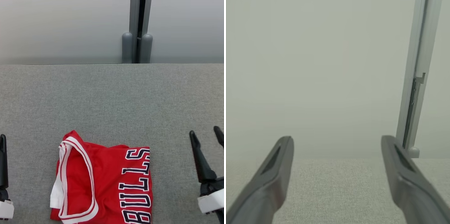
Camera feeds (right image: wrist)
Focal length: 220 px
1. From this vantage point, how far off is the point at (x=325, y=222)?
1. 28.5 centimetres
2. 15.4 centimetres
1
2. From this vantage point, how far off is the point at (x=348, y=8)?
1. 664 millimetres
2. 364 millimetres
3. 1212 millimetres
1
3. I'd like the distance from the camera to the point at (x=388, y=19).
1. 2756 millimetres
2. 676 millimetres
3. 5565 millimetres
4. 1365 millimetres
2
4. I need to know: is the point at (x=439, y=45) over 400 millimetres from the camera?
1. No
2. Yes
2
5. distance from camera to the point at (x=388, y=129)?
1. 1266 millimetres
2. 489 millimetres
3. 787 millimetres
3
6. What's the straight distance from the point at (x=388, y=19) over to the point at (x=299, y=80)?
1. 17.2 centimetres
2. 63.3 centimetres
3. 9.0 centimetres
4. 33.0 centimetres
4
